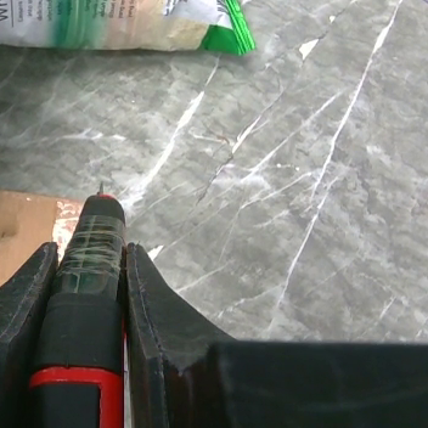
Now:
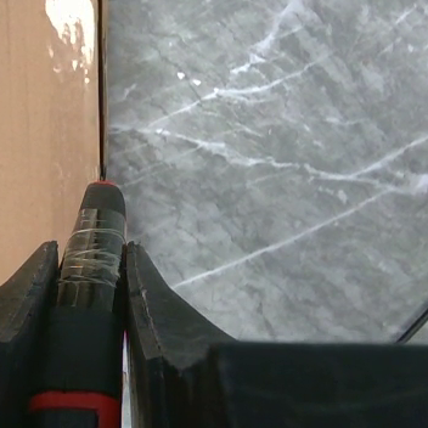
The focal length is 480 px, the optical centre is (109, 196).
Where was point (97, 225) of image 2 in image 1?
moved
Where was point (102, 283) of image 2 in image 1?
moved
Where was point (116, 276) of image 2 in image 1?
moved
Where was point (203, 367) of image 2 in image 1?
on the gripper
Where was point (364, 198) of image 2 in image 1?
out of view
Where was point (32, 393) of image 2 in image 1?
on the gripper
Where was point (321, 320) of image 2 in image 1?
out of view
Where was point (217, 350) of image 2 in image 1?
on the gripper
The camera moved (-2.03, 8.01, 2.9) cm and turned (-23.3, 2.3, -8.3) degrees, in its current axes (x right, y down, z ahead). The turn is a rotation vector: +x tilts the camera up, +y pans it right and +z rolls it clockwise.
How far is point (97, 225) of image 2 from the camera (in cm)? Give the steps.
In image 1: it moved, so can't triangulate
Estimated depth ≈ 14.9 cm
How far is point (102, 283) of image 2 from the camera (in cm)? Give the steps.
In image 1: it moved, so can't triangulate
Estimated depth ≈ 12.3 cm
